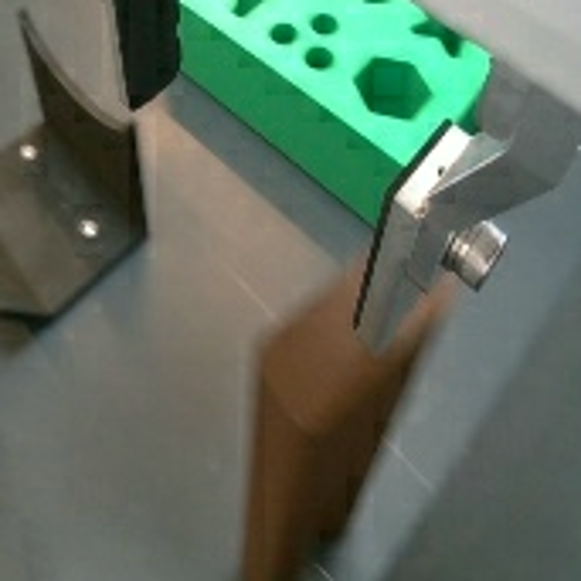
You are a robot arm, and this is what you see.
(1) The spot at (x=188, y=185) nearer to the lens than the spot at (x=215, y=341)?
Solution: no
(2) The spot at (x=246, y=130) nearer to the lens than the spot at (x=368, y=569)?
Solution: no
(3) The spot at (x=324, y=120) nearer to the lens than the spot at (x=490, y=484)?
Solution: no
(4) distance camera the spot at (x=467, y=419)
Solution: 0.312 metres
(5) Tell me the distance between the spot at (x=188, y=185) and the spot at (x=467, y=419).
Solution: 0.213 metres
